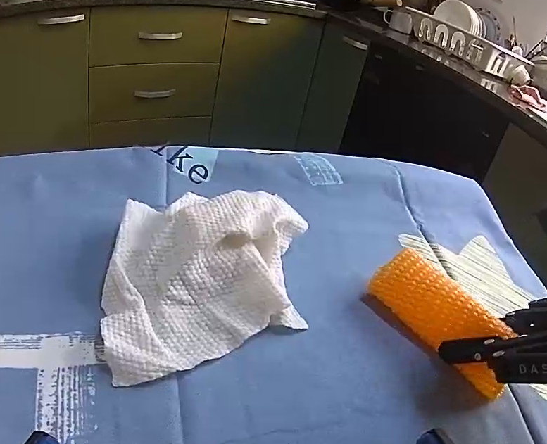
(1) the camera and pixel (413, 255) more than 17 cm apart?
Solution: Yep.
